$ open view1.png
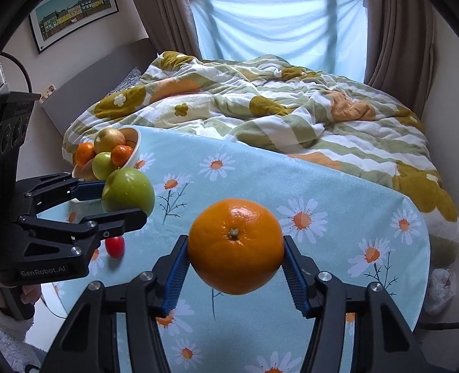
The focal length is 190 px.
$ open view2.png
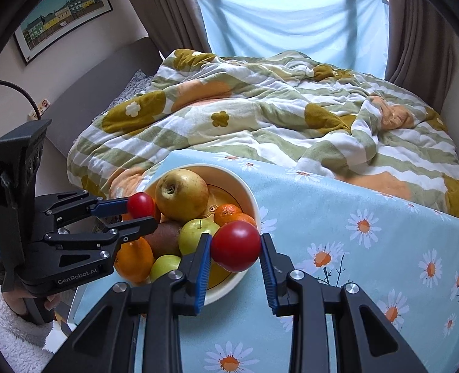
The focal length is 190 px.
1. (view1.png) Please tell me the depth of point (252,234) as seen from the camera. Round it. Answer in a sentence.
From where the picture was taken, point (252,234) is about 4 inches away.
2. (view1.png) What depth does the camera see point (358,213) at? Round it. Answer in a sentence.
Point (358,213) lies at roughly 8 inches from the camera.
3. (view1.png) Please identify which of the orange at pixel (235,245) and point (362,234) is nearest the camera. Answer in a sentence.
Of the orange at pixel (235,245) and point (362,234), nearest the camera position is the orange at pixel (235,245).
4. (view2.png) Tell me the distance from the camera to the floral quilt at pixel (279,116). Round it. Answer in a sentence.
The estimated depth of the floral quilt at pixel (279,116) from the camera is 23 inches.
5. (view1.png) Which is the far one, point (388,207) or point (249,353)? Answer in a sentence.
Given point (388,207) and point (249,353), the farther one from the lens is point (388,207).
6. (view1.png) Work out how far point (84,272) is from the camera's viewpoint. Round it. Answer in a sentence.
Relative to the camera, point (84,272) sits at a depth of 3 inches.
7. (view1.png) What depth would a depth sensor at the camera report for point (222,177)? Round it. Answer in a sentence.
The camera depth at point (222,177) is 10 inches.
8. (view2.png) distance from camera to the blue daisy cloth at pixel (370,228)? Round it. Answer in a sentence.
Along the camera's viewing axis, the blue daisy cloth at pixel (370,228) is 8 inches out.
